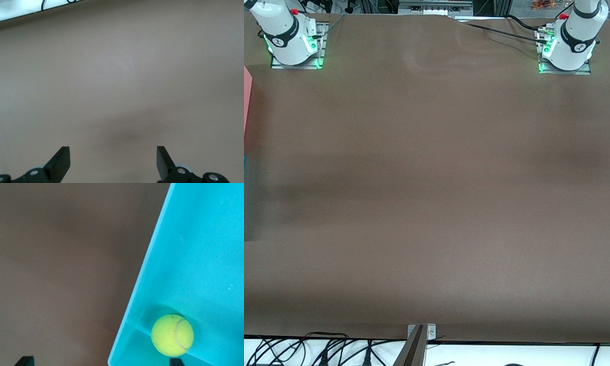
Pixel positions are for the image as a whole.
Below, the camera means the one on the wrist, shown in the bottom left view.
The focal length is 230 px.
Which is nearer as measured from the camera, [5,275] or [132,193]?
[132,193]

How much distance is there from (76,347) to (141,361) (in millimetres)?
196

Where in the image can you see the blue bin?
[148,279]

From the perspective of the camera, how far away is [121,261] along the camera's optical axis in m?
0.382

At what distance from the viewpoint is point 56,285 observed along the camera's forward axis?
454mm

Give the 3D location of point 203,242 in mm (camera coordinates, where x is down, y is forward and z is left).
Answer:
(-44, 324, -114)

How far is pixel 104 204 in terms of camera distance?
13.94 inches

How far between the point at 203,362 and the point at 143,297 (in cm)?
15.8

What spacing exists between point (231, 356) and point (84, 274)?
287 millimetres

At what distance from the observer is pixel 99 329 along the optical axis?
45.9 centimetres

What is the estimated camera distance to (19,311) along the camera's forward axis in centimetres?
52.8

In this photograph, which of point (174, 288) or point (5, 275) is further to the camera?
point (5, 275)

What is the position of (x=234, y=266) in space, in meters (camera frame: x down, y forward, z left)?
(-0.011, 0.321, -0.157)

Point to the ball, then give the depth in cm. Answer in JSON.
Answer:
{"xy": [173, 334], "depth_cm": 34.1}

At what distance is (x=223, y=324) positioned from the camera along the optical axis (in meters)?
0.360

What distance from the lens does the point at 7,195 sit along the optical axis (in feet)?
1.358

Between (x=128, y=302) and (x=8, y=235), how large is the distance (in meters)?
0.270

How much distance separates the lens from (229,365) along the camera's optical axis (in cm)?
38.4

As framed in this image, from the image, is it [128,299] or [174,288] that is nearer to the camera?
[174,288]
